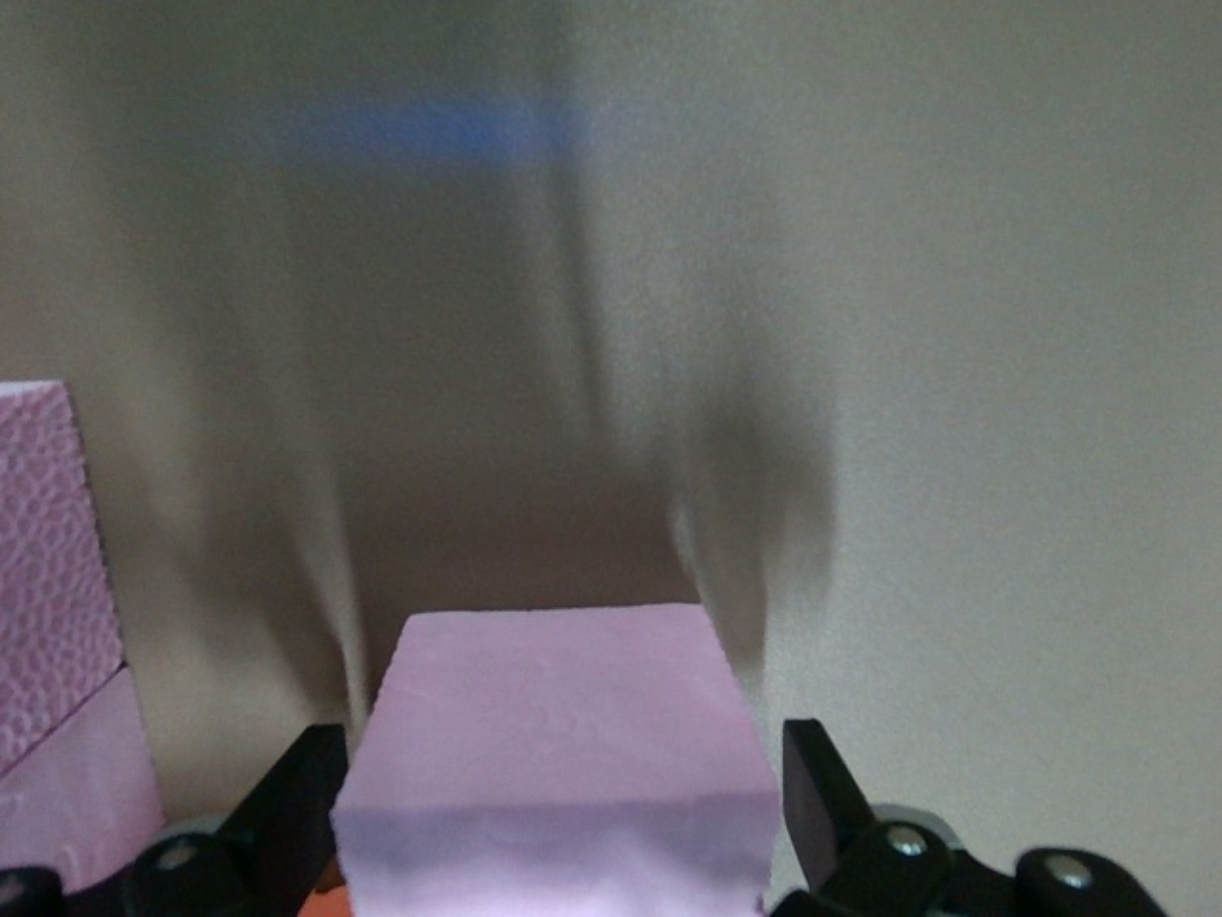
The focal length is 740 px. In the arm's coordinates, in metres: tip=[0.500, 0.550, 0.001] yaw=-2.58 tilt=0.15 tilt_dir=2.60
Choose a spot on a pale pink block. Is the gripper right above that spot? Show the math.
Pale pink block: pixel (558, 763)
Going straight down, the gripper lands at: (566, 719)
Offset right in the image ≈ -0.002 m
Offset up in the image ≈ 0.026 m, after correcting for the viewing angle (in raw pixels, the point is below the landing spot)
Image right, in the arm's axes = (cos(yaw), sin(yaw)) = (cos(-2.58), sin(-2.58)) = (-0.846, -0.533)
Image up, in the arm's axes = (-sin(yaw), cos(yaw)) = (0.533, -0.846)
Move = offset right × image right + offset up × image up = -0.002 × (-0.846, -0.533) + 0.026 × (0.533, -0.846) = (0.016, -0.021) m
New position = tip + move = (0.500, 0.550) + (0.016, -0.021) = (0.516, 0.529) m
Distance to move = √(0.016² + (-0.021)²) = 0.026 m
Lined up (within 0.02 m)? 0.026 ≥ 0.02, so no
